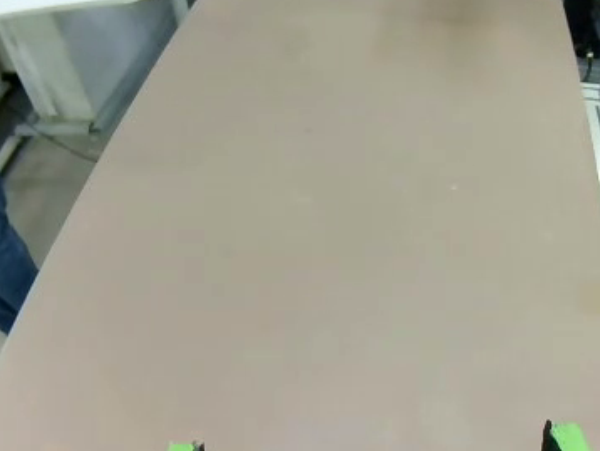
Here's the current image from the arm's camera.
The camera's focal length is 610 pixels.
1. Work out whether the point at (x=36, y=173) or the point at (x=317, y=302) is the more distant one.
When the point at (x=36, y=173) and the point at (x=317, y=302) are compared by camera distance, the farther is the point at (x=36, y=173).
2. So how far is the point at (x=36, y=173) from the point at (x=57, y=336) in inches?
The distance from the point at (x=36, y=173) to the point at (x=57, y=336) is 70.8 in.
3. what is distance of the point at (x=515, y=44) to the camera
I need it in inches.
In this image, the depth of the point at (x=515, y=44) is roughly 32.1 in.
4. depth from camera for the point at (x=530, y=262)
I need it in inches.
The camera sees the point at (x=530, y=262) at a depth of 22.5 in.
5. What's the z-distance of the point at (x=74, y=404) from the camera in inches?
The point at (x=74, y=404) lies at roughly 20.7 in from the camera.
6. In this picture, how far from the camera is the point at (x=57, y=336) in inches?
The photo places the point at (x=57, y=336) at a depth of 22.8 in.
7. Now find how far the point at (x=530, y=262) is from the point at (x=515, y=44). I need it in inches.
Straight-line distance, the point at (x=515, y=44) to the point at (x=530, y=262): 15.5 in.
